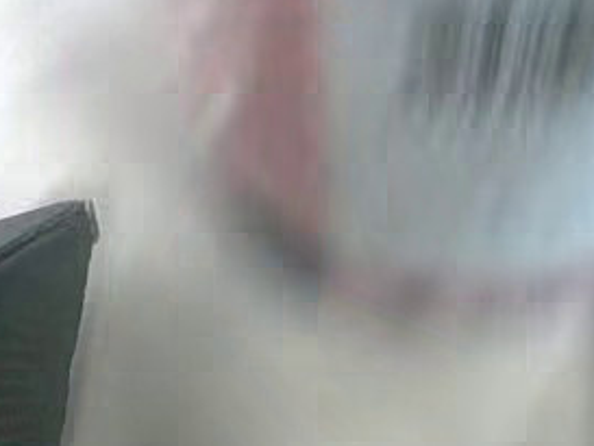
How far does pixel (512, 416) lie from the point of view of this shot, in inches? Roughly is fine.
Roughly 4 in.

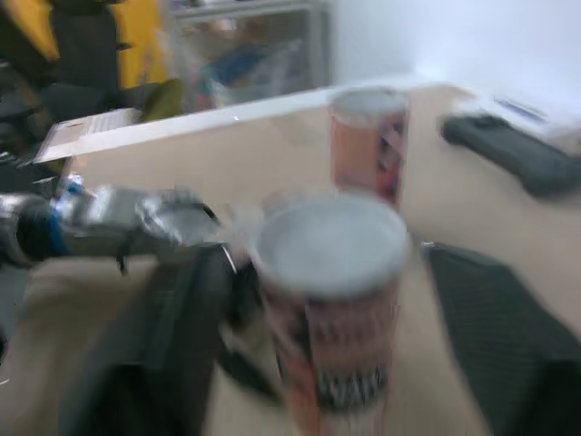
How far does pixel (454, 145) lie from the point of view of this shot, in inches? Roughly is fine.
Roughly 21 in.

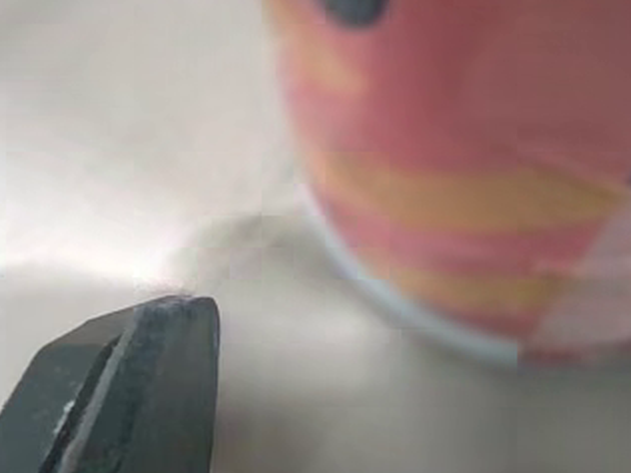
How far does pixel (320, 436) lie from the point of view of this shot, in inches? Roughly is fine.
Roughly 4 in.

